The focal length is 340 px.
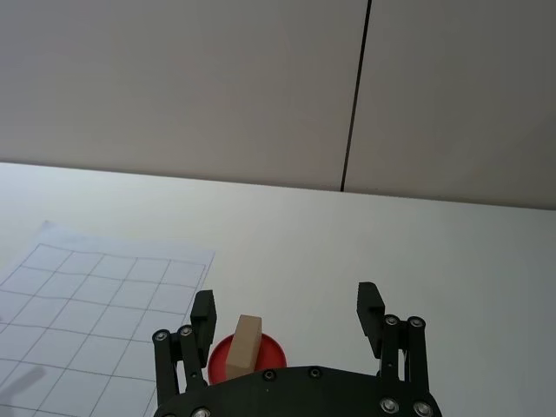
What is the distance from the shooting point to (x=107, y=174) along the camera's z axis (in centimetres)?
52.1

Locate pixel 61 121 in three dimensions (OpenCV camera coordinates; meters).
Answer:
(-0.319, -0.131, 0.504)

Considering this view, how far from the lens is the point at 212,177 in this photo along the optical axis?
531mm

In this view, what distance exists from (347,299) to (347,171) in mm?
203

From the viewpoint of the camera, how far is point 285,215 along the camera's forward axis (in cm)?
46.3

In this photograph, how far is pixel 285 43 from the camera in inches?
15.94

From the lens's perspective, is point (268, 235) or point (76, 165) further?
point (76, 165)

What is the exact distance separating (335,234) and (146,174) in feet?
1.019

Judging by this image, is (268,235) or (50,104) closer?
(268,235)

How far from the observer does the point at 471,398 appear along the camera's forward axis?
287 millimetres

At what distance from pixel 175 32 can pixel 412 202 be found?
15.25 inches

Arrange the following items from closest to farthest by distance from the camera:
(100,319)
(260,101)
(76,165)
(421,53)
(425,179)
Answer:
(100,319), (421,53), (260,101), (425,179), (76,165)

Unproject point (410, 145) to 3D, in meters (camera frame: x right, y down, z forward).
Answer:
(0.182, -0.086, 0.461)

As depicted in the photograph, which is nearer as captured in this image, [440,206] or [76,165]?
[440,206]

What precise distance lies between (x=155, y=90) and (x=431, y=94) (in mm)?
356

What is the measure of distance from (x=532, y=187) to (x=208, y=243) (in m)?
0.450

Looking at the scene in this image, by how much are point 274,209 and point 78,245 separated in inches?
9.67

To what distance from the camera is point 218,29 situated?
15.97 inches

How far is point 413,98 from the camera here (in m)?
0.424

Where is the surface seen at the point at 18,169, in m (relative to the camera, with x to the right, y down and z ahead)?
(-0.394, -0.060, 0.519)

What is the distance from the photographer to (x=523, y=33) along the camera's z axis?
1.207 feet

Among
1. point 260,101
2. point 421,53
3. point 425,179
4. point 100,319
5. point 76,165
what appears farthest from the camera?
point 76,165

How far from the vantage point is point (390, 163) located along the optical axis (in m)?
0.482
